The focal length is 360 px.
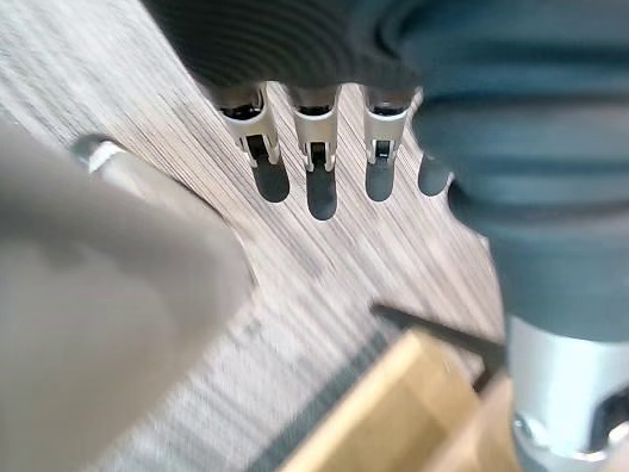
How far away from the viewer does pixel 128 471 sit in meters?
0.509

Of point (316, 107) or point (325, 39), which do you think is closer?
point (325, 39)

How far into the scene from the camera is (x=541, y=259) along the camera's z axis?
50 millimetres

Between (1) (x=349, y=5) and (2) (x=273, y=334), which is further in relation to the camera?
(2) (x=273, y=334)

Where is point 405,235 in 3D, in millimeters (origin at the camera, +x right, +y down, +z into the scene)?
(170, -2, 651)

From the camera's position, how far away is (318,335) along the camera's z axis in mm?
594

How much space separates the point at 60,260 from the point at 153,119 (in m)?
0.377

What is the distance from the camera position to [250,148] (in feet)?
0.453

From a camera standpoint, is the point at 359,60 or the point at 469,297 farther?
the point at 469,297

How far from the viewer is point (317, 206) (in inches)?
6.47

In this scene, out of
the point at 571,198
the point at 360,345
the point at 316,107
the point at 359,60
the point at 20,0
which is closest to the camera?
the point at 571,198

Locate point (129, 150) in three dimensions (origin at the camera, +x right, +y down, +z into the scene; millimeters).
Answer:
(-232, -107, 486)

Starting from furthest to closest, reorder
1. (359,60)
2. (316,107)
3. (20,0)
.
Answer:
(20,0) > (316,107) > (359,60)

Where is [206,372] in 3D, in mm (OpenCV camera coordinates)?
(-156, 200, 530)

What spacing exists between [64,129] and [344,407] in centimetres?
49.4

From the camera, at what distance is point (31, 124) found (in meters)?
0.458

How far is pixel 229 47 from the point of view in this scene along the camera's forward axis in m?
0.070

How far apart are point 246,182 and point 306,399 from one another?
1.199 ft

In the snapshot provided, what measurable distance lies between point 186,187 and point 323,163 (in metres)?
0.398

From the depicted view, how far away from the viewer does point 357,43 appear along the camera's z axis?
6.2cm

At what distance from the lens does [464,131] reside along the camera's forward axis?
0.048 m

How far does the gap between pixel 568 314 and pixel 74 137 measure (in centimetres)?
54.5

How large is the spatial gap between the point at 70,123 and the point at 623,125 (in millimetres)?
552
